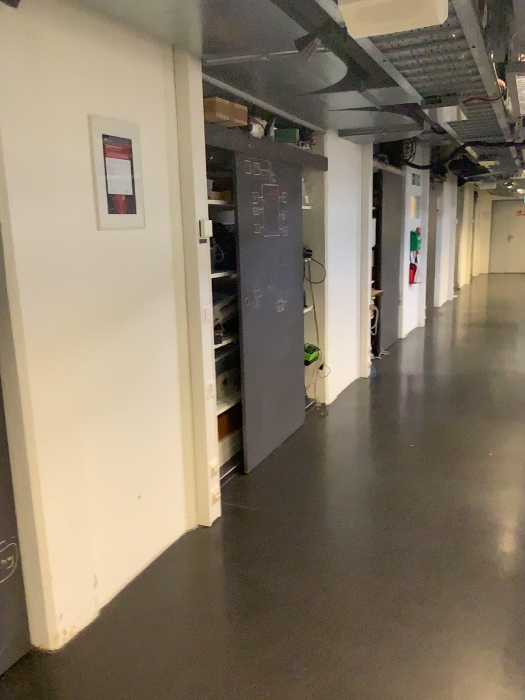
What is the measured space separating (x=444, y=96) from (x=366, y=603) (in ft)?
8.01

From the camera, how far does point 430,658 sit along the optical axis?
2.12m

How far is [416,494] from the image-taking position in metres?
3.42

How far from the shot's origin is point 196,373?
301cm

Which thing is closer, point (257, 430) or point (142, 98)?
point (142, 98)

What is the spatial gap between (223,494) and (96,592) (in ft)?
3.96

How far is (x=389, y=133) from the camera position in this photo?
182 inches

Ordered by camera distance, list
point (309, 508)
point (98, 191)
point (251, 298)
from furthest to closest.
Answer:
1. point (251, 298)
2. point (309, 508)
3. point (98, 191)

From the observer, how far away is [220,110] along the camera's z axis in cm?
381

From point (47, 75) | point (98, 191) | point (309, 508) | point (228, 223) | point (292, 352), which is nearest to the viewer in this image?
point (47, 75)

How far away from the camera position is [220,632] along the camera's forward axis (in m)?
2.29

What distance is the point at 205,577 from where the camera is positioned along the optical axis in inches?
104

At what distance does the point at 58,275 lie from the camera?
2.14 meters

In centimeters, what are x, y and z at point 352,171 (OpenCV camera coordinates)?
(73, -144, 496)

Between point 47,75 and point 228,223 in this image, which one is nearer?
point 47,75

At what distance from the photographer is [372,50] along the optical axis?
7.32 ft

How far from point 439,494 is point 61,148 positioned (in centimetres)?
258

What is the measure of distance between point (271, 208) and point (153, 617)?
252cm

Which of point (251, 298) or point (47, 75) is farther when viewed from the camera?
point (251, 298)

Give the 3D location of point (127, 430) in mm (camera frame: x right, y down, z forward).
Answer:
(-567, 340, 2599)

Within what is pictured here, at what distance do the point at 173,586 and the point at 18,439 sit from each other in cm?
97

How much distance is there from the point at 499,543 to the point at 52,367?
7.00 feet

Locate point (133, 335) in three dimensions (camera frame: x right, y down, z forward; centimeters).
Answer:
(-54, -6, 260)
